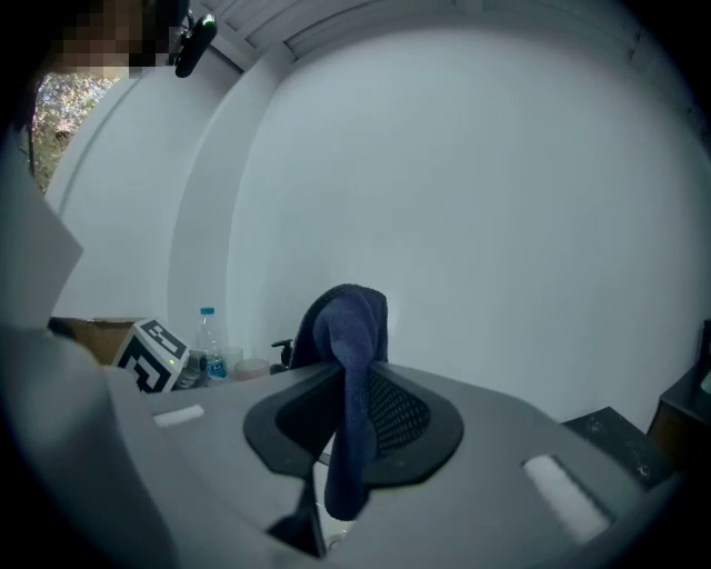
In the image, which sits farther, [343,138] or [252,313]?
[252,313]

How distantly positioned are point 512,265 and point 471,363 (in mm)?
171

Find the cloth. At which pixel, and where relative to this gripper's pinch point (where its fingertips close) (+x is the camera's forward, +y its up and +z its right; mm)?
(349, 366), offset (-10, 1, 2)

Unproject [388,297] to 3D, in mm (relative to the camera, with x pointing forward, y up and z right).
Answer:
(289, -27, 53)

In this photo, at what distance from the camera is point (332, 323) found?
0.338ft

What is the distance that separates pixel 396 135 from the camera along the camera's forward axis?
0.301 meters

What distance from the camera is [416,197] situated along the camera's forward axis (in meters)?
0.280

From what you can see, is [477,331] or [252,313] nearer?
[477,331]

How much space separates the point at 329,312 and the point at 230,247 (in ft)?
1.974

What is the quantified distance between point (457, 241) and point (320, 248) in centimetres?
26.5

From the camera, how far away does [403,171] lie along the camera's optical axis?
0.291 metres

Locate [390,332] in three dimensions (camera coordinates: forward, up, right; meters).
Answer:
(0.282, -0.089, 0.057)

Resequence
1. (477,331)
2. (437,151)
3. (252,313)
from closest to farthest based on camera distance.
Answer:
1. (477,331)
2. (437,151)
3. (252,313)

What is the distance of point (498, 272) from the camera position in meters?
0.219

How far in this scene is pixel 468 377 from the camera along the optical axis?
0.728ft

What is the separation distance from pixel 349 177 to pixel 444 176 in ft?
0.655

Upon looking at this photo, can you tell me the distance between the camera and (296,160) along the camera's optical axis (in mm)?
411

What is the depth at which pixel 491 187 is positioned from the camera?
0.735 feet
